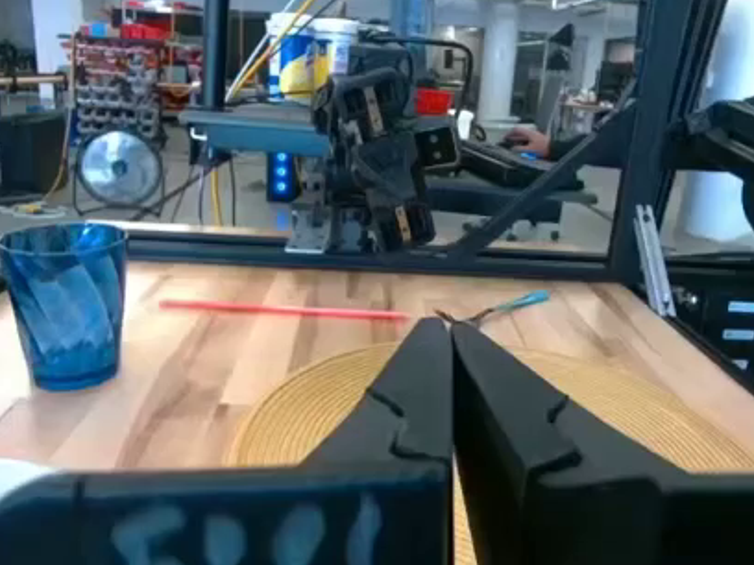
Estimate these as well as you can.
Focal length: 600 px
Tell me the actual length of the blue translucent cup @ (60, 257). (in centimeters) Leave out the unit. Answer: 11.7
